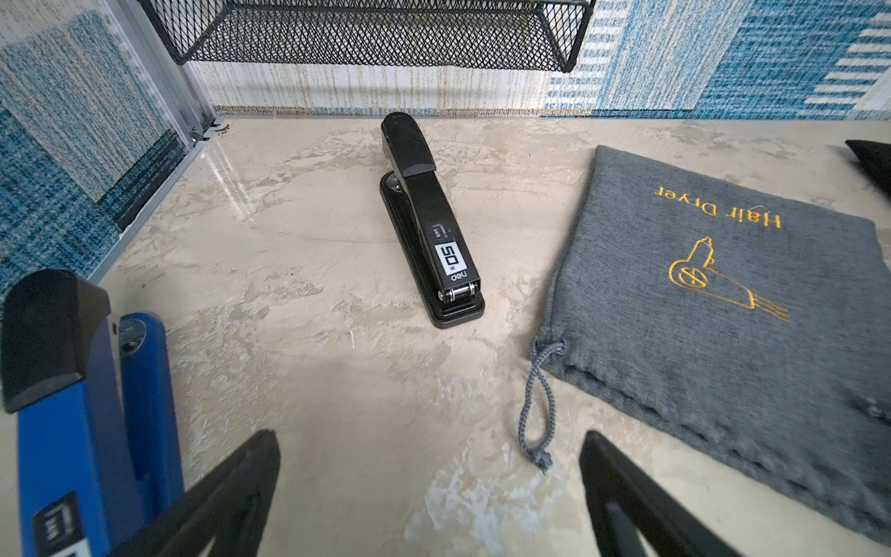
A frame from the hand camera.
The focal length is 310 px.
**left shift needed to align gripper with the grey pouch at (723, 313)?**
no

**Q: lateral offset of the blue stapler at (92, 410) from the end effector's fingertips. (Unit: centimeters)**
left by 13.8 centimeters

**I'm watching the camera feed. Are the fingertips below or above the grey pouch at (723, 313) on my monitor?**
below

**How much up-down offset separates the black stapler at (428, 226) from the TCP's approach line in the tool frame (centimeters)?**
up by 2.4 centimeters

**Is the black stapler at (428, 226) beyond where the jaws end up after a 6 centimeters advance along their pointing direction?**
yes

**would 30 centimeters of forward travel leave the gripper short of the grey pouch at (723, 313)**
no

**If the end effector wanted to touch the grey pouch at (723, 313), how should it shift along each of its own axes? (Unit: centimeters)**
right by 18.9 centimeters, down by 2.6 centimeters and forward by 10.5 centimeters

